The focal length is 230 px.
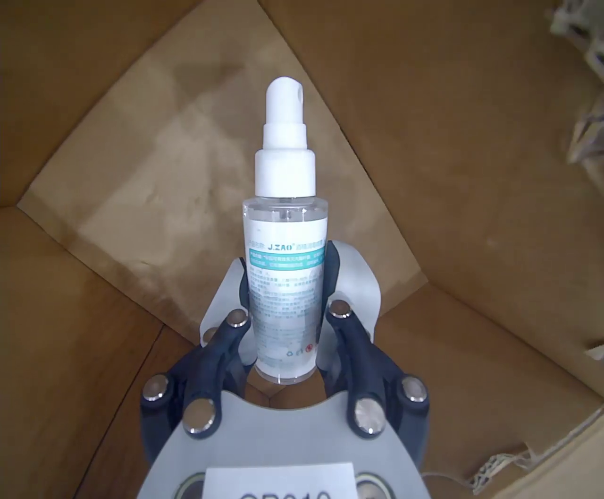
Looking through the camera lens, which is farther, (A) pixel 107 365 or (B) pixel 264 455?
(A) pixel 107 365

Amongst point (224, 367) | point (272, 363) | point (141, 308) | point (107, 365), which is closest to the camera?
point (224, 367)

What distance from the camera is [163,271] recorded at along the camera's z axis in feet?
0.611

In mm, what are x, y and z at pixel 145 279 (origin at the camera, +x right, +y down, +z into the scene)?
(-121, 25, 186)

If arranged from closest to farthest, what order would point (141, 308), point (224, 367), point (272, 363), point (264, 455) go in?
point (264, 455), point (224, 367), point (272, 363), point (141, 308)

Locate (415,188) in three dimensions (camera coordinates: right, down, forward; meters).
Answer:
(0.076, -0.037, 0.137)

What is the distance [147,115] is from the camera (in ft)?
0.482

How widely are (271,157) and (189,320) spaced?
0.576 feet

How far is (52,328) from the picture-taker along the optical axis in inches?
5.07

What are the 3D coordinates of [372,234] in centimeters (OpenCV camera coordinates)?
(7.3, -1.3, 20.8)

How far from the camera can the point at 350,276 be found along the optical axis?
9.8cm

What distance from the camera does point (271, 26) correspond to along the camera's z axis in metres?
0.140

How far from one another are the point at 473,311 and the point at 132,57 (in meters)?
0.312

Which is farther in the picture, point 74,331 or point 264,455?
point 74,331

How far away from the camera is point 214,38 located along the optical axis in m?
0.138

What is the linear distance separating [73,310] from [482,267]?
264mm

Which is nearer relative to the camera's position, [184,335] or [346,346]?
[346,346]

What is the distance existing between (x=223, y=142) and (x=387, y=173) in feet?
0.388

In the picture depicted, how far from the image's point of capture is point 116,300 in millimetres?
178

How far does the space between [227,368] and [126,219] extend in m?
0.152

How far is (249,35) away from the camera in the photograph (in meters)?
0.140

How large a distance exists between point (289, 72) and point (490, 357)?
25.4cm

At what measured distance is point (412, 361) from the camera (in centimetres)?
20.2
